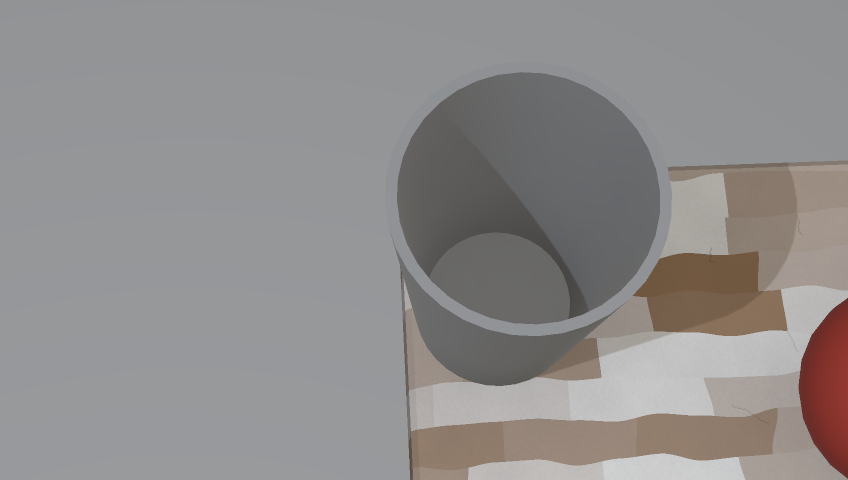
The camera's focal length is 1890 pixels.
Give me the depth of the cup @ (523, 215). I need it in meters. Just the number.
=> 0.57
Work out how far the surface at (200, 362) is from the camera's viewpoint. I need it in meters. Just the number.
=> 1.50
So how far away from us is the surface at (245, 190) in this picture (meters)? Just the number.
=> 1.54
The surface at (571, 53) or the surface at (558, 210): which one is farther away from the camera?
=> surface at (571, 53)
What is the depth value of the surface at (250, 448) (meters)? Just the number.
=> 1.49
